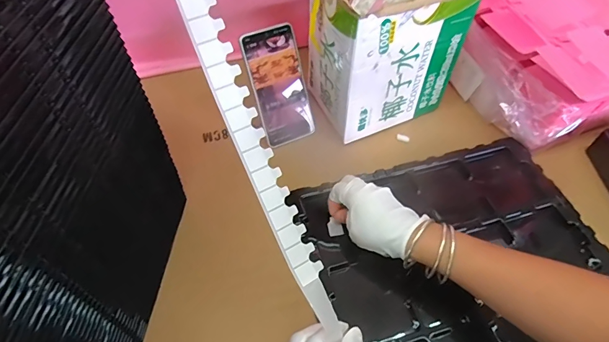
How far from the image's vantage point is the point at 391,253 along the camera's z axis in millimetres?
440

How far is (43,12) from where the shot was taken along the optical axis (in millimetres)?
243

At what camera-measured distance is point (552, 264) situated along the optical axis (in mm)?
378

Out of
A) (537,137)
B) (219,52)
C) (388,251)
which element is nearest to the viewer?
(219,52)

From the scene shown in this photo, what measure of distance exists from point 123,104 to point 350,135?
0.323 m

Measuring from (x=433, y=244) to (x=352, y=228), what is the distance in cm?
9.1

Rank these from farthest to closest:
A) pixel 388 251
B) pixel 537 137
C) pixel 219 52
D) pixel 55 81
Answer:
pixel 537 137
pixel 388 251
pixel 219 52
pixel 55 81

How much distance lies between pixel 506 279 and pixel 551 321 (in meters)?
0.049

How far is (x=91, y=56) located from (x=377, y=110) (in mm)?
379

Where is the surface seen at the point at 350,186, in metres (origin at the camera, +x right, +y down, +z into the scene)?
(0.057, 0.019, 0.482)

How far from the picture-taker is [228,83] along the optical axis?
0.350 metres

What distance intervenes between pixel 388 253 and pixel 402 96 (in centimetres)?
24.1

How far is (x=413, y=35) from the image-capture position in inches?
19.10

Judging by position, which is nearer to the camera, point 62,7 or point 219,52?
point 62,7

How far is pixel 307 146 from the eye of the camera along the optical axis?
23.67 inches

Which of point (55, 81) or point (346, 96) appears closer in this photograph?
point (55, 81)

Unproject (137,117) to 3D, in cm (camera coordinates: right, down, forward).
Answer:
(-16.1, -5.2, 37.7)

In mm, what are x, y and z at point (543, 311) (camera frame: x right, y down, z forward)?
(223, 132, 365)

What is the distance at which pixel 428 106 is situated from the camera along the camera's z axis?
61.6 centimetres

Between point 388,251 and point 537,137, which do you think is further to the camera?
point 537,137

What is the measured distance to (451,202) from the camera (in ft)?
1.800

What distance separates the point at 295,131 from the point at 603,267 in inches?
17.06

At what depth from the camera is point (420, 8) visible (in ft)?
1.495
